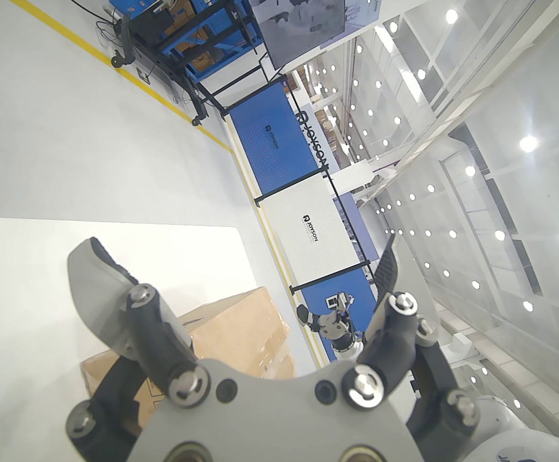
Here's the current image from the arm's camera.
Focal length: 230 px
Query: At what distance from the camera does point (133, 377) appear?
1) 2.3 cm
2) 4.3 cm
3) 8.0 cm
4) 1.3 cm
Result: 3
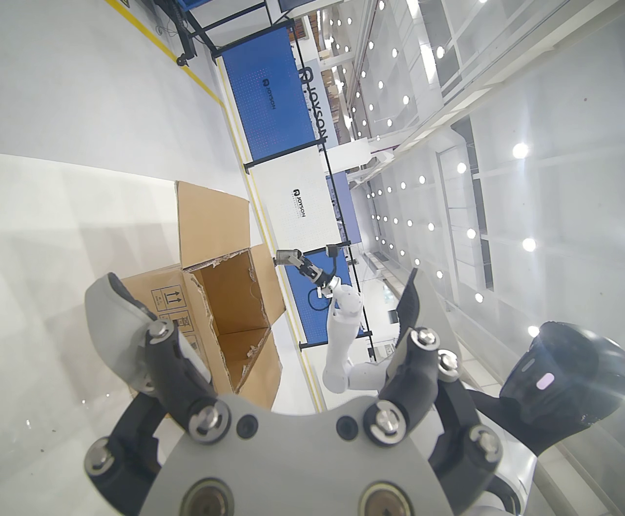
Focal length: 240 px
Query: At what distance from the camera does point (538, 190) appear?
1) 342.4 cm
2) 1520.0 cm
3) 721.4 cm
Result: 1
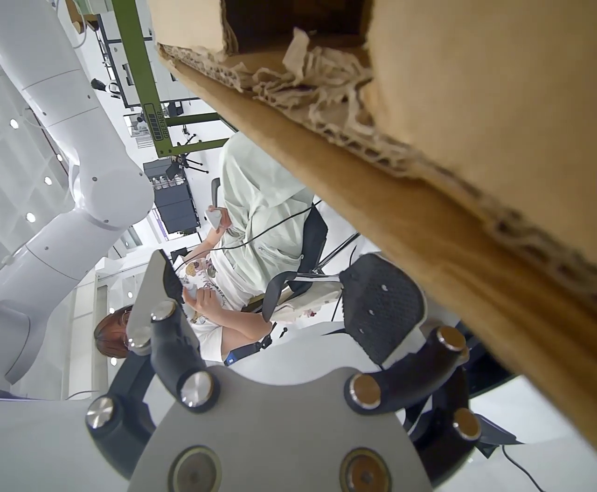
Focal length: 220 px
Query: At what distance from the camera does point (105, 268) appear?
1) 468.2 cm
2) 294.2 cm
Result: 1
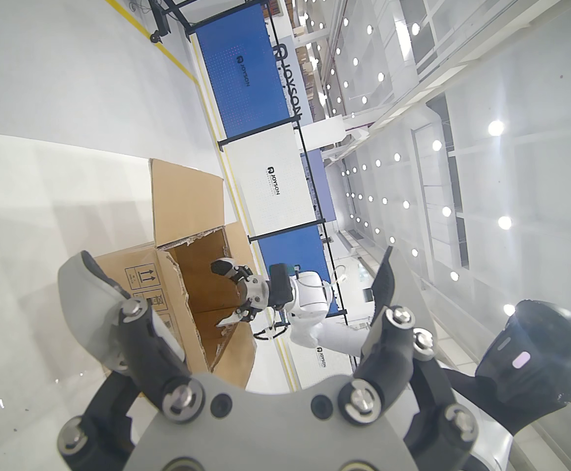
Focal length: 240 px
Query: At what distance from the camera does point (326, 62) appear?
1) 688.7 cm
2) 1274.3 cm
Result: 1
